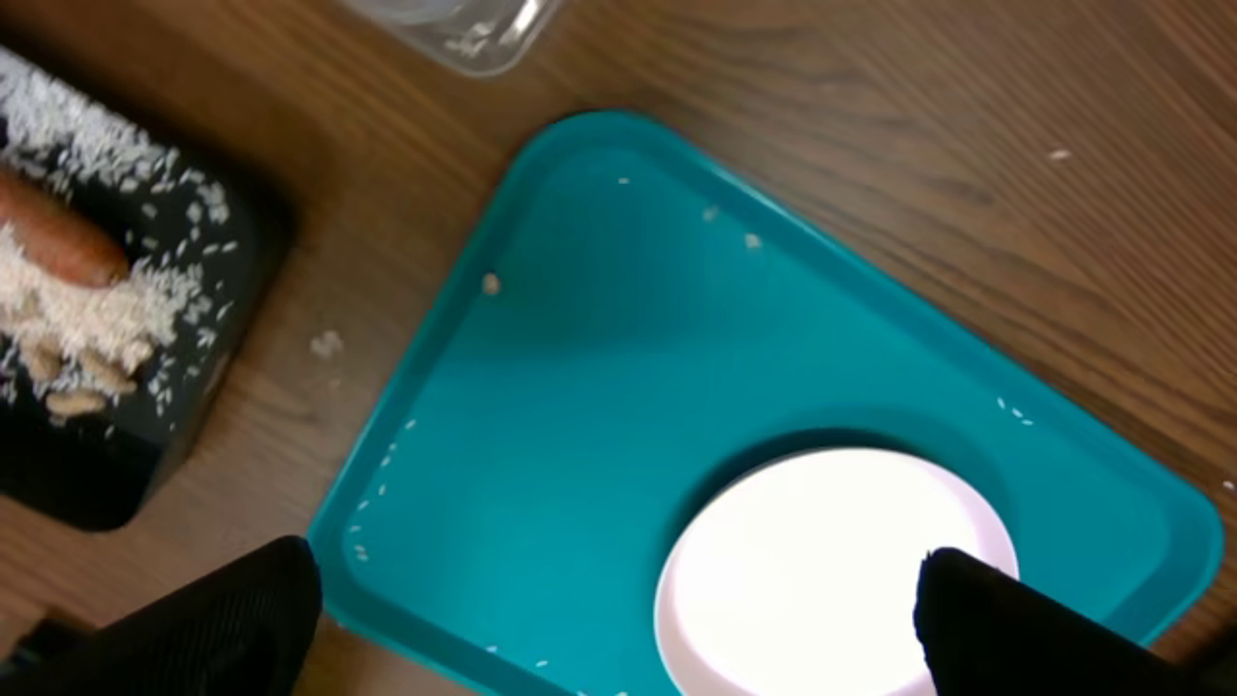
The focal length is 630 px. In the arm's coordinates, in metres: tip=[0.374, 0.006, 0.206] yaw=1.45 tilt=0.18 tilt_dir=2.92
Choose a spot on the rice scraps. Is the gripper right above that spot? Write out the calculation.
Rice scraps: pixel (97, 318)
Going straight down, the gripper lands at: (611, 300)
Error right in the image ≈ -0.240 m
Error up in the image ≈ -0.008 m
Image right, in the arm's axes = (cos(yaw), sin(yaw)) = (cos(1.45), sin(1.45)) = (0.121, 0.993)
Image up, in the arm's axes = (-sin(yaw), cos(yaw)) = (-0.993, 0.121)
Move = error right * image right + error up * image up = -0.240 * (0.121, 0.993) + (-0.008) * (-0.993, 0.121) = (-0.021, -0.239) m
Target = tip + move = (0.374, 0.006) + (-0.021, -0.239) = (0.353, -0.233) m
Length of the move = sqrt((-0.021)^2 + (-0.239)^2) = 0.240 m
Lined up (within 0.02 m)? 0.240 >= 0.02, so no
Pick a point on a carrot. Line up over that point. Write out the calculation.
Carrot: pixel (70, 229)
Going straight down, the gripper lands at: (611, 300)
Error right in the image ≈ -0.235 m
Error up in the image ≈ 0.034 m
Image right, in the arm's axes = (cos(yaw), sin(yaw)) = (cos(1.45), sin(1.45)) = (0.121, 0.993)
Image up, in the arm's axes = (-sin(yaw), cos(yaw)) = (-0.993, 0.121)
Move = error right * image right + error up * image up = -0.235 * (0.121, 0.993) + 0.034 * (-0.993, 0.121) = (-0.062, -0.229) m
Target = tip + move = (0.374, 0.006) + (-0.062, -0.229) = (0.312, -0.223) m
Length of the move = sqrt((-0.062)^2 + (-0.229)^2) = 0.237 m
Lined up already (within 0.02 m)? 0.237 >= 0.02, so no
